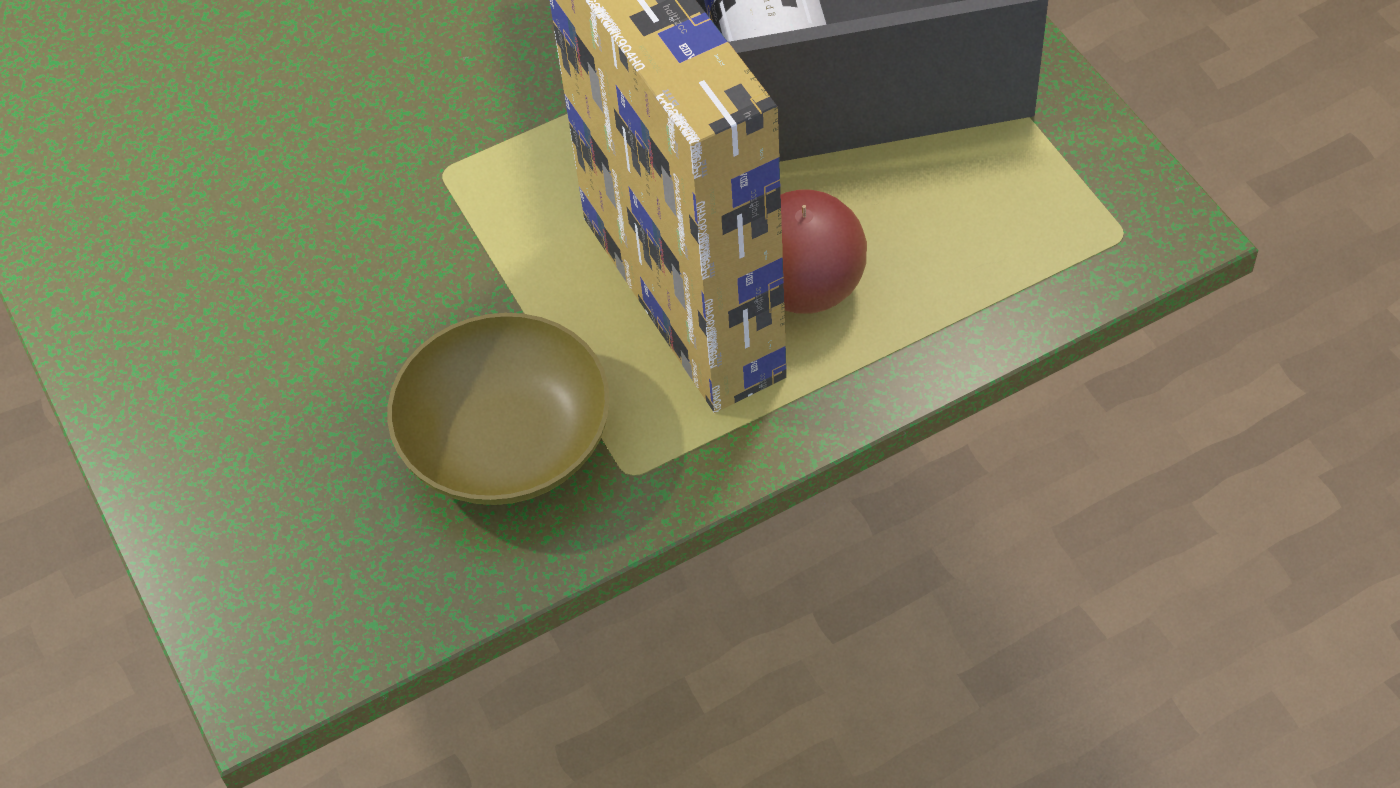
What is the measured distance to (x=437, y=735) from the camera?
6.797ft

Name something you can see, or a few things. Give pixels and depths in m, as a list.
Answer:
- box [681,182]: 1.229 m

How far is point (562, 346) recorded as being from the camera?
141.0cm

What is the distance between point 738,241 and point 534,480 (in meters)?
0.222

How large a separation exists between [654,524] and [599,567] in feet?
0.150

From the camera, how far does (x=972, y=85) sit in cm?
149.0

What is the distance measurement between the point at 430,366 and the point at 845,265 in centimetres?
28.1

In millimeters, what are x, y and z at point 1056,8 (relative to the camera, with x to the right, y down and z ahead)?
(426, -461, 2553)

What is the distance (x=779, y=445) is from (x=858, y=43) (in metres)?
0.278

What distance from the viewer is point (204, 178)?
1541mm

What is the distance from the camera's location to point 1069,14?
8.355 ft

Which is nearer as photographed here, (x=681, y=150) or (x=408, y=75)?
(x=681, y=150)

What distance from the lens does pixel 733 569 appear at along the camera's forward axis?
215.6 centimetres

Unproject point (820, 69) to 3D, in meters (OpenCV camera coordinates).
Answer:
(0.082, -0.220, 1.447)

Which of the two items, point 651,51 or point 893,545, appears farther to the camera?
point 893,545

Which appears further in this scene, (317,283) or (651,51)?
(317,283)

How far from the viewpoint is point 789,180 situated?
1.510 m

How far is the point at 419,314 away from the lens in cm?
146.4
